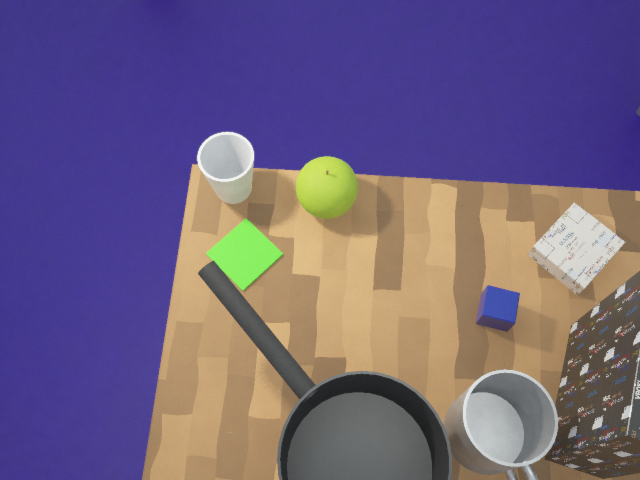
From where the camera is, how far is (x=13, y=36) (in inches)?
80.39

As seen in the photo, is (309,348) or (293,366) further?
(309,348)

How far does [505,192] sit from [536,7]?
4.686 ft

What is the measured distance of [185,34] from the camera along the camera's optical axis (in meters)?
2.045

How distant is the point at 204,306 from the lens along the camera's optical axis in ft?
2.699

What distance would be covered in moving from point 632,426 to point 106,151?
1628mm

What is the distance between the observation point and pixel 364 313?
819 mm

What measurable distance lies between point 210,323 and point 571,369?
414 millimetres

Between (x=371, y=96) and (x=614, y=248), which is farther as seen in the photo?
(x=371, y=96)

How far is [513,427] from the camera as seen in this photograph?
0.764 metres

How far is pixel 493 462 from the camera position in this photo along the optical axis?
2.139 feet

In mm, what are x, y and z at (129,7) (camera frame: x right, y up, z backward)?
(-580, 707, -2084)

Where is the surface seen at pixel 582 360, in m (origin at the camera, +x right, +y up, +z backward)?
(0.279, -0.128, -0.727)

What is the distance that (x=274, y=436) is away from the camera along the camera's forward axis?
2.508 feet

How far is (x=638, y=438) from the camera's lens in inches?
21.73

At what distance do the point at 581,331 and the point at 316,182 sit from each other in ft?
1.129

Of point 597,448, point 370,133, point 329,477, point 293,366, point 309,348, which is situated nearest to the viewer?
point 597,448

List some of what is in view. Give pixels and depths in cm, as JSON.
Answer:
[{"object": "tile", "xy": [244, 254], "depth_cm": 84.4}, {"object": "block", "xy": [498, 308], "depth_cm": 78.2}]
